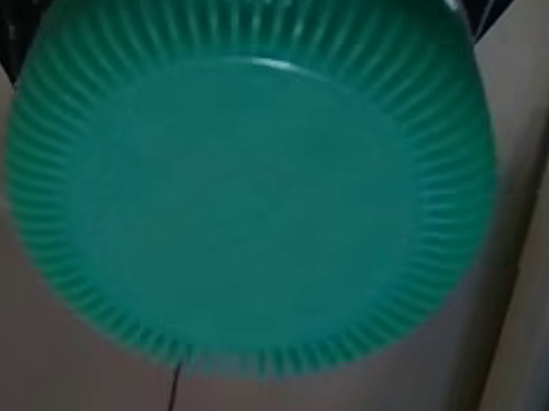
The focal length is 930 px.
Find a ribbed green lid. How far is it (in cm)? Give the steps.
Position in the image: (251, 148)
Edges: (8, 133), (489, 133)
Apparent span = 489 - 8 = 481 px
True span ≈ 3.4 cm
Depth = focal length · true span / apparent span = 930 · 3.4 / 481 = 6.6 cm
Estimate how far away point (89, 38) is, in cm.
6.3
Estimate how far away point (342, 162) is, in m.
0.062
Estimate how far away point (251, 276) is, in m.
0.068
